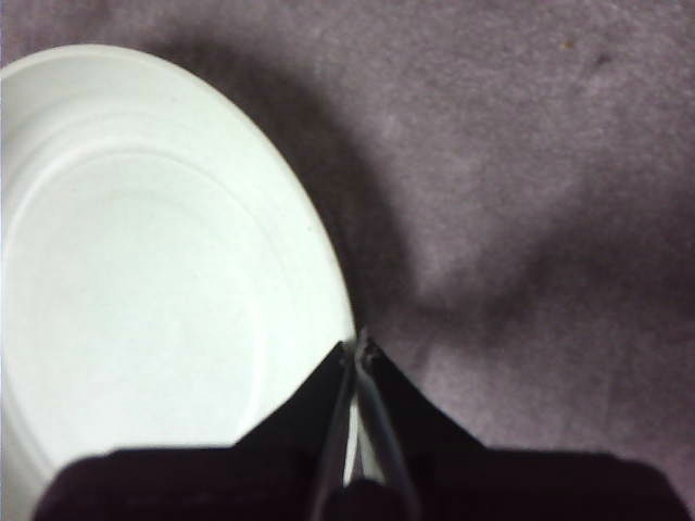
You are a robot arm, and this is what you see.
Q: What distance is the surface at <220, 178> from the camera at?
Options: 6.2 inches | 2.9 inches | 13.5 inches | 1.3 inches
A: 6.2 inches
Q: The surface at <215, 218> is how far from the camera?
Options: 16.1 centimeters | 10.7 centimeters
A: 16.1 centimeters
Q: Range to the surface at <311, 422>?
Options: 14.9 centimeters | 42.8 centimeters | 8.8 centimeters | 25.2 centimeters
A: 8.8 centimeters
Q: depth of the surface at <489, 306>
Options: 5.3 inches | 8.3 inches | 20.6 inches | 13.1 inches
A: 5.3 inches
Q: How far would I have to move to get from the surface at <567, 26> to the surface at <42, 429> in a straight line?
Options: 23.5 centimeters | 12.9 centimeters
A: 23.5 centimeters
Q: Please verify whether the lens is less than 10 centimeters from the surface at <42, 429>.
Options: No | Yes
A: No
